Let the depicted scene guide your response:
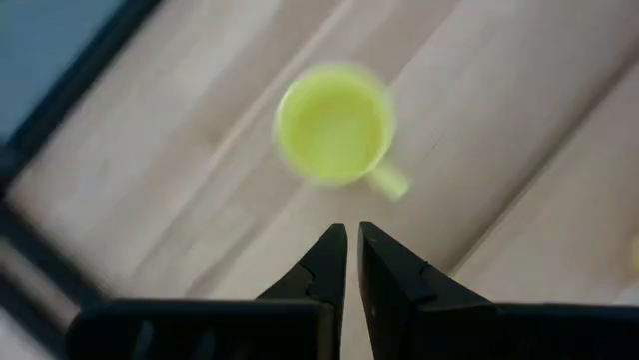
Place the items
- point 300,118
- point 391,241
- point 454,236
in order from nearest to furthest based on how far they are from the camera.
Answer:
point 391,241, point 300,118, point 454,236

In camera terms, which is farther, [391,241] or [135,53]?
[135,53]

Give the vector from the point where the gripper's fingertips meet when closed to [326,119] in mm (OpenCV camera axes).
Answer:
(-6, -71, 156)

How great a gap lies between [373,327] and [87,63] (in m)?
0.401

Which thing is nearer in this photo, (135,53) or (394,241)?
(394,241)

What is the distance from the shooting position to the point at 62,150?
0.351 metres

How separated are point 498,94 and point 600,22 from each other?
0.124m

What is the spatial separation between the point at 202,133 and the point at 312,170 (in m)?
0.155

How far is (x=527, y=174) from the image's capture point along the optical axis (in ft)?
1.055

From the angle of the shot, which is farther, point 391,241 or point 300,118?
point 300,118

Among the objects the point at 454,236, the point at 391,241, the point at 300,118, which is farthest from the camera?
the point at 454,236

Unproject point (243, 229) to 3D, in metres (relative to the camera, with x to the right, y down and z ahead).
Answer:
(-0.083, 0.049, 0.337)

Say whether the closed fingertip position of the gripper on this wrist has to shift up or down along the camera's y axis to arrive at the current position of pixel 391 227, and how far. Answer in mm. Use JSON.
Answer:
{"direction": "down", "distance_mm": 26}

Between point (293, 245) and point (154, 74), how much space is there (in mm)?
237

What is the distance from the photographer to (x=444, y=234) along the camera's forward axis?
1.065 feet

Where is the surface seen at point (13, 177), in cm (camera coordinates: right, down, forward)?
(-33.5, -0.6, 34.7)

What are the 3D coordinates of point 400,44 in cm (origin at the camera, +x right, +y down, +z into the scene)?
(8.1, -14.3, 33.4)

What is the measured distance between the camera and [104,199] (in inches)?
13.68

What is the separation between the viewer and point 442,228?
1.065 ft

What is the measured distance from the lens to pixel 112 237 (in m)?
0.346

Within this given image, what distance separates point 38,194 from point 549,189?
518 millimetres

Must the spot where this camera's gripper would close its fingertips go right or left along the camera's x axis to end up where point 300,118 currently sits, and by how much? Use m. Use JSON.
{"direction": "left", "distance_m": 0.028}

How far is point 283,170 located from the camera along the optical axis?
33.7 cm

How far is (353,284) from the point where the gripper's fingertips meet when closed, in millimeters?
236

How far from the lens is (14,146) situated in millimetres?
339

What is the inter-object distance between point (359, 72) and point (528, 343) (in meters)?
0.328

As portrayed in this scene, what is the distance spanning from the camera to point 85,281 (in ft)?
1.134
